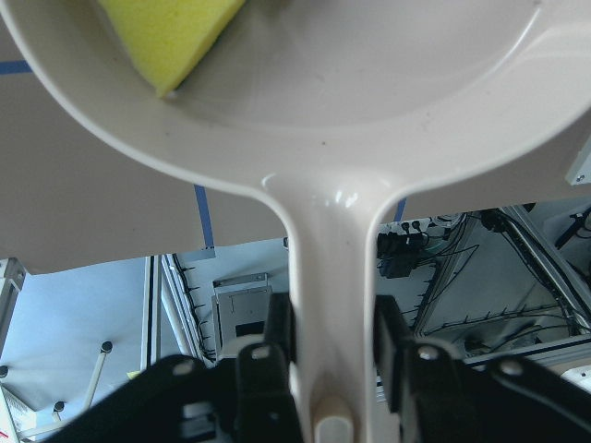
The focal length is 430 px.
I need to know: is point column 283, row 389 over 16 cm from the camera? No
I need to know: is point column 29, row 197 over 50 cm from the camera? No
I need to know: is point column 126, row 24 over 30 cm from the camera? No
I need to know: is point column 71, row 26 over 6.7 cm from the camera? Yes
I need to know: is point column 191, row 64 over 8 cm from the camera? Yes
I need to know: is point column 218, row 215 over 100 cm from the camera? No
